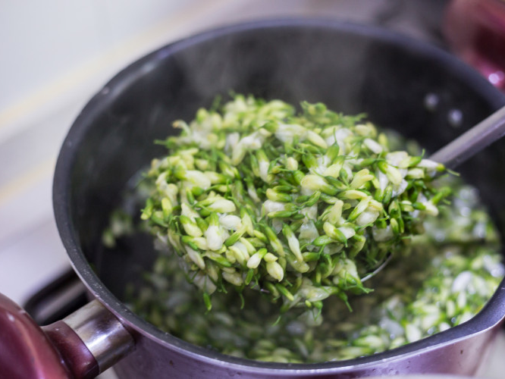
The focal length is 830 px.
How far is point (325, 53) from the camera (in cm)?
37.5
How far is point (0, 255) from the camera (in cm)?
40.3
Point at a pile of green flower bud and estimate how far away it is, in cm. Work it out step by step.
Pixel: (287, 199)
Endpoints: (148, 199), (441, 199)
Span in pixels = 441 - 148 = 293 px
Actual span ~ 10.6 cm
Depth = focal length * actual span / span in pixels = 830 * 10.6 / 293 = 30.0 cm
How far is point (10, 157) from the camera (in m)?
0.412
